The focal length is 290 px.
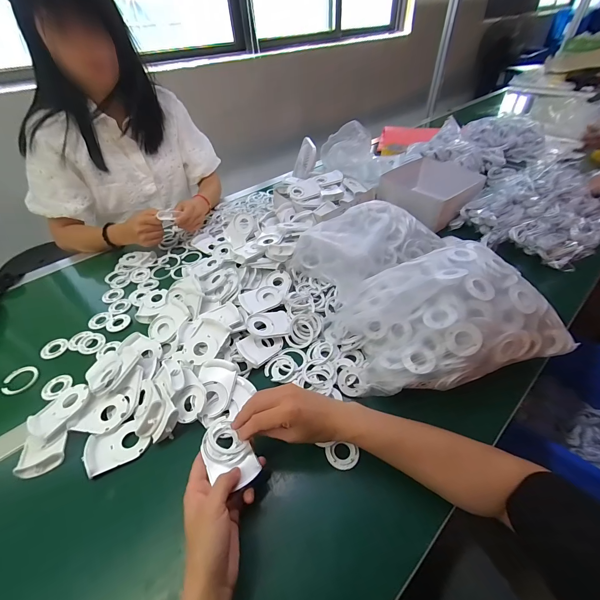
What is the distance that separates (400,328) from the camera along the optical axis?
446 millimetres

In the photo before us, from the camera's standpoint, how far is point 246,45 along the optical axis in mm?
1466

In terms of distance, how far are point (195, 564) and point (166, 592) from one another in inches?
3.65

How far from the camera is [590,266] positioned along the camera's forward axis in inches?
23.07

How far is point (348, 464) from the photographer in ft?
1.250

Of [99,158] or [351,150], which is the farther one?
[351,150]

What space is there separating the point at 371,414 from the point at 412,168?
80.9 centimetres

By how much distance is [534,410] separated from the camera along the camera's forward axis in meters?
0.845

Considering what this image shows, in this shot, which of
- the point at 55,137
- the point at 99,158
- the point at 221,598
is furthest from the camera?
the point at 99,158

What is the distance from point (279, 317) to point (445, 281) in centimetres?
28.6

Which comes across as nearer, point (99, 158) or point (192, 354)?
point (192, 354)

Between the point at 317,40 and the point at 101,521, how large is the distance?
8.039 feet

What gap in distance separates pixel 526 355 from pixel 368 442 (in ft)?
0.899

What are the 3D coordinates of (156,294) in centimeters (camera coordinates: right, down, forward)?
(-31.4, -1.2, 63.3)

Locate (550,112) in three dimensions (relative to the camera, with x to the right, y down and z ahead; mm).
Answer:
(863, -644, 993)

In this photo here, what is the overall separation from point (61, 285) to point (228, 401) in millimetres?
1870

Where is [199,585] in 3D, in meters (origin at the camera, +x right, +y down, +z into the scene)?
(-0.088, 0.252, 0.254)

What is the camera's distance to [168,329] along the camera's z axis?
0.550m

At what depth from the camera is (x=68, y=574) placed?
0.318 meters

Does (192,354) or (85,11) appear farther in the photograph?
(85,11)

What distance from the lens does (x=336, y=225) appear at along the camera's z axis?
638 mm

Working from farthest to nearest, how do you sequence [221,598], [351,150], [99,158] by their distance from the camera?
1. [351,150]
2. [99,158]
3. [221,598]

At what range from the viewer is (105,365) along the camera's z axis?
1.616ft
